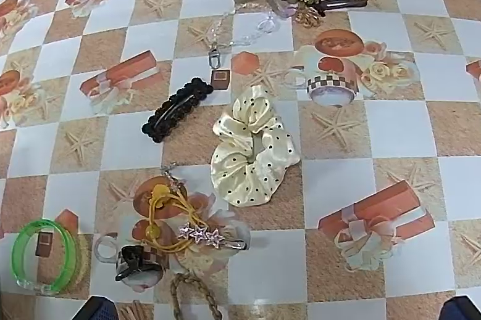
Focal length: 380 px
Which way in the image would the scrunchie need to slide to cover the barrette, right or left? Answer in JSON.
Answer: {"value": "left"}
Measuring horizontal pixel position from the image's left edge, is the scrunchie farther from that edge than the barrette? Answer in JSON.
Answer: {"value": "yes"}
